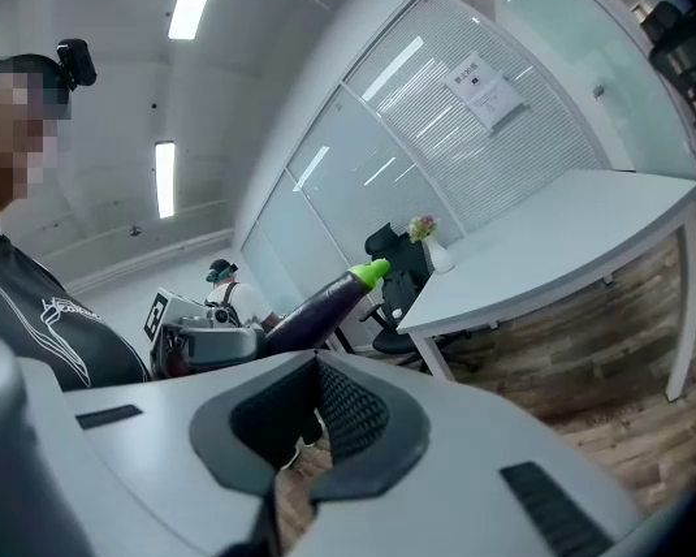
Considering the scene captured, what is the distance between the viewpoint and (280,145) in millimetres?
1913

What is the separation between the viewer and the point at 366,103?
127.2 cm

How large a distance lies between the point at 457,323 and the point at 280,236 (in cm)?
250.8

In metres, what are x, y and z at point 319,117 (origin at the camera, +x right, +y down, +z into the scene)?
(-0.242, -1.560, 1.539)

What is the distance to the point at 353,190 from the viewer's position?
172.7 cm

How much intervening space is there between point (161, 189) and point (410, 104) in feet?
8.749

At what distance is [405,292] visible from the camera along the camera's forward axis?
1.480 m

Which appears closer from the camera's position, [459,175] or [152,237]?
[459,175]

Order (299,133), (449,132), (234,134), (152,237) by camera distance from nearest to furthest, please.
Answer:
(449,132)
(299,133)
(234,134)
(152,237)

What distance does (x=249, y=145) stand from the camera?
7.176ft

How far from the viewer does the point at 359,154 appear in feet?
5.011

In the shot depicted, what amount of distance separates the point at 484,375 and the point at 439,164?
58.34 inches

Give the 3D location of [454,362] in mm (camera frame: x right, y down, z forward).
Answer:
(811, 640, 1385)

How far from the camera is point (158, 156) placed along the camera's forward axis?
3.830ft

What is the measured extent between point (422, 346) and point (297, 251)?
6.976 ft

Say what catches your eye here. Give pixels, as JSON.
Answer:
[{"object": "eggplant", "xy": [324, 298]}]

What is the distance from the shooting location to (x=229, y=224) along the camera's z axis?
337.3cm
